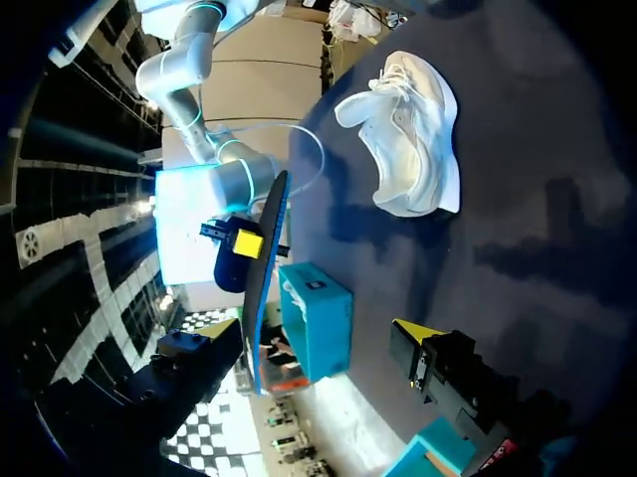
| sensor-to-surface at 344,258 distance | 597 millimetres |
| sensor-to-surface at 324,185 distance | 680 millimetres |
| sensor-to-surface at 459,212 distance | 248 millimetres |
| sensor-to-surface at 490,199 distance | 197 millimetres |
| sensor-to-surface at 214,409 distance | 4711 millimetres |
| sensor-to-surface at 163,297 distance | 6151 millimetres |
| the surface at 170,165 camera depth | 1651 millimetres |
